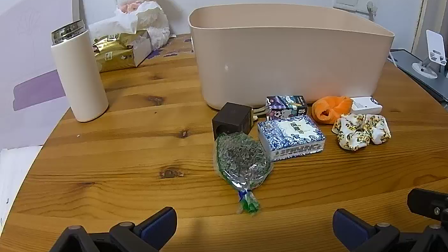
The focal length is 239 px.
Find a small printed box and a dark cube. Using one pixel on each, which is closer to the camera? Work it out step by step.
Small printed box: pixel (286, 107), depth ≈ 28.7 cm
Dark cube: pixel (231, 120), depth ≈ 25.0 cm
Depths: 25.0 < 28.7
Closer to the camera: dark cube
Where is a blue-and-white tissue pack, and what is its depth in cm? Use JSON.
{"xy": [292, 136], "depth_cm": 24.6}
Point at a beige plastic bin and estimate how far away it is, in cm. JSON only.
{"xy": [287, 56], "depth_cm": 25.9}
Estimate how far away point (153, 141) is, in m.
0.27
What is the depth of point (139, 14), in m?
0.44
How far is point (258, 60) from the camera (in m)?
0.26
